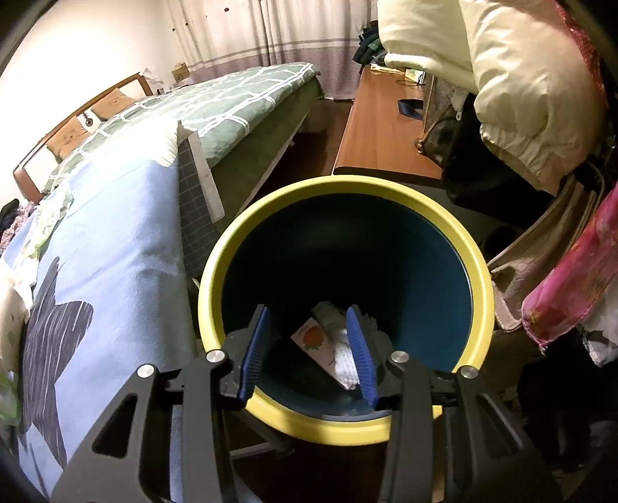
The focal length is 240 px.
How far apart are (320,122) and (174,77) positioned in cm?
237.7

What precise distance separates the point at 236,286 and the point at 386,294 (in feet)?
0.653

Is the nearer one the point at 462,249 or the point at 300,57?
the point at 462,249

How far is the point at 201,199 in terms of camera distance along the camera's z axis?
1.576 ft

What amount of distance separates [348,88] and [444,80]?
103.09 inches

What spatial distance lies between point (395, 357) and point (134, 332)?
0.445 feet

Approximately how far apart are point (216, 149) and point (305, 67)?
4.275 ft

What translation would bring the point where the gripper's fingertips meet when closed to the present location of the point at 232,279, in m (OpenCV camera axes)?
(-0.066, -0.014, 0.072)

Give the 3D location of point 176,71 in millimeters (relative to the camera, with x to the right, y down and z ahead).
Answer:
(-1824, -2550, 2203)

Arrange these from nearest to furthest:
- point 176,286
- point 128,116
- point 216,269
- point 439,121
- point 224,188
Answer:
1. point 176,286
2. point 216,269
3. point 439,121
4. point 224,188
5. point 128,116

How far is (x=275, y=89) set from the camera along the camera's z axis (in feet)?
3.287

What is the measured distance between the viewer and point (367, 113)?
66.1 cm

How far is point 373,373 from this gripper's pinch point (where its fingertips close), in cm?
6.2

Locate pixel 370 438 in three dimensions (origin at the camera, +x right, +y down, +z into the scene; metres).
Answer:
(0.036, 0.104, 0.100)

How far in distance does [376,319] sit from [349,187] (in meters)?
0.201

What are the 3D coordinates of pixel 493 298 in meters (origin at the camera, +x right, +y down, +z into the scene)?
(0.142, 0.035, 0.137)

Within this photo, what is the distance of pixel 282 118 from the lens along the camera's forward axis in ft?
3.731

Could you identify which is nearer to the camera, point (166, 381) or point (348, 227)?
point (166, 381)

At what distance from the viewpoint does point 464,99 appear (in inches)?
6.35

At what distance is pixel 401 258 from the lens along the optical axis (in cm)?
25.8

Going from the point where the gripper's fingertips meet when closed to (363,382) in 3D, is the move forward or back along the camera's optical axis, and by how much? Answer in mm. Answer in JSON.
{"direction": "back", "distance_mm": 52}

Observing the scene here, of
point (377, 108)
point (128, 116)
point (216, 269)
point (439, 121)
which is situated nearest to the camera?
point (216, 269)

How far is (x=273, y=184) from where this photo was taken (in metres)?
1.511

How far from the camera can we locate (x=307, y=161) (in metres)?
1.679

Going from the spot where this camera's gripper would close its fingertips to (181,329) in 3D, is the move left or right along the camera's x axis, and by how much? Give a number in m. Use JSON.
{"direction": "left", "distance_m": 0.086}

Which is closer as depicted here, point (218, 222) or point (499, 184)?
point (499, 184)

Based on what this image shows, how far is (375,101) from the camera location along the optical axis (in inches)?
29.11
